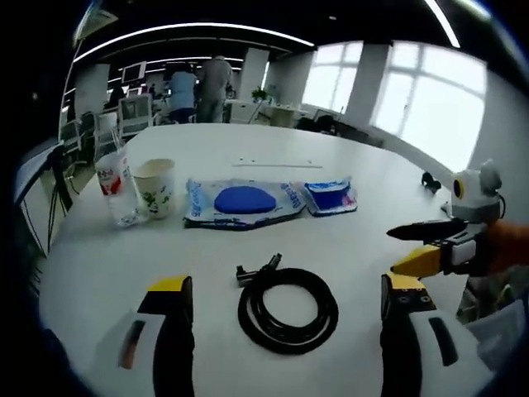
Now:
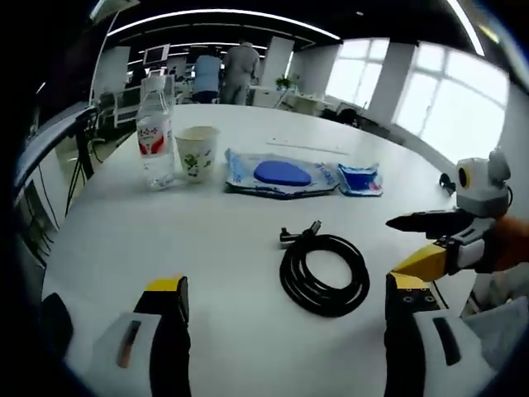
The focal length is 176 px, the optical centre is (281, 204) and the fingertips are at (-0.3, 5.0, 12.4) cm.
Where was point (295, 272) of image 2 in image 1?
[253, 312]
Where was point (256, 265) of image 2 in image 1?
[214, 306]
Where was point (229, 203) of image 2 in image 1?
[188, 239]
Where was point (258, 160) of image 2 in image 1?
[220, 188]
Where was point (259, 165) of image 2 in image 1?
[220, 194]
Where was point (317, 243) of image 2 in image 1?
[278, 278]
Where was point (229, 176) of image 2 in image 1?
[188, 210]
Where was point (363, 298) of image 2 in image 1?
[331, 331]
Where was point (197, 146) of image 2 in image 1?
[152, 183]
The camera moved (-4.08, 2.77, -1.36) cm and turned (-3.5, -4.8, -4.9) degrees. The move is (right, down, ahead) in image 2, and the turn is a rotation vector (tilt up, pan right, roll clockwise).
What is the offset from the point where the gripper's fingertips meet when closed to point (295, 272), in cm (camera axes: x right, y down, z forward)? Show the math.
Match in image 1: (253, 312)
Lens distortion: too large to triangulate
Depth by eye ~ 17.9 cm
Right of the camera ~ 1.5 cm
Down from the camera ~ 7.3 cm
Offset = (right, down, depth) - fingertips = (1.5, 7.3, 17.9) - (-0.3, 5.0, 12.4) = (1.8, 2.3, 5.5) cm
Would closing now pinch that exact spot? no
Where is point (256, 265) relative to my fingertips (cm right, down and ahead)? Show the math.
Match in image 1: (214, 306)
Lens distortion: too large to triangulate
Depth by eye ~ 18.5 cm
Right of the camera ~ -2.7 cm
Down from the camera ~ 6.8 cm
Offset = (right, down, depth) - fingertips = (-2.7, 6.8, 18.5) - (-0.3, 5.0, 12.4) = (-2.4, 1.8, 6.1) cm
Would closing now pinch that exact spot? no
